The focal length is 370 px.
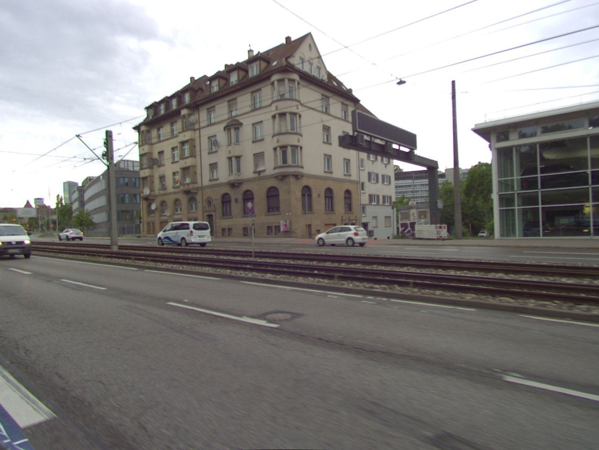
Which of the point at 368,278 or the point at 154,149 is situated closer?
the point at 368,278

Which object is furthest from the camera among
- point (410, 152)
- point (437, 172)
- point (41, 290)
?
point (437, 172)

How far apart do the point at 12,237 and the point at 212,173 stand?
82.8 feet

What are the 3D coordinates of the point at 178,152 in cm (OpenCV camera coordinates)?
(-1578, -920, 4787)

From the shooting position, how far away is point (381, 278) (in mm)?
9370

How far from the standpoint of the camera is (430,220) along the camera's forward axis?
29281 mm

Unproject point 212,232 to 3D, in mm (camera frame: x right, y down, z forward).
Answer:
(-6308, 514, 26661)

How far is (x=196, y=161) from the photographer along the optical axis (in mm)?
45576

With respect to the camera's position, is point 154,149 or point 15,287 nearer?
point 15,287

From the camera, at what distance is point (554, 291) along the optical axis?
26.2ft

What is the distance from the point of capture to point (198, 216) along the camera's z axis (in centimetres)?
4553

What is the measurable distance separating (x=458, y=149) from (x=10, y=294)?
26855 mm

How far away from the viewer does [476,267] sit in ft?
37.2

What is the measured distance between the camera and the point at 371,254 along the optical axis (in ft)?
60.5

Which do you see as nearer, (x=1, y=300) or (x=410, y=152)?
(x=1, y=300)

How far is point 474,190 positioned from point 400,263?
45.6 metres

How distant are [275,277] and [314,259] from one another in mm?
4762

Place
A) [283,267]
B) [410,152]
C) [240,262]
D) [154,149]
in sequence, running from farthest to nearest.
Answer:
[154,149]
[410,152]
[240,262]
[283,267]

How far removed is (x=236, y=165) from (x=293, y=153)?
750cm

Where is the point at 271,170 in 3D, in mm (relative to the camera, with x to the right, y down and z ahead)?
(-2881, -5383, 38010)

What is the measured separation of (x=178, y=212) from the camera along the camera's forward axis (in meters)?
48.7

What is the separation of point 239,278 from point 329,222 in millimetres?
31325

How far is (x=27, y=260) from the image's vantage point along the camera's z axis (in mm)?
20564
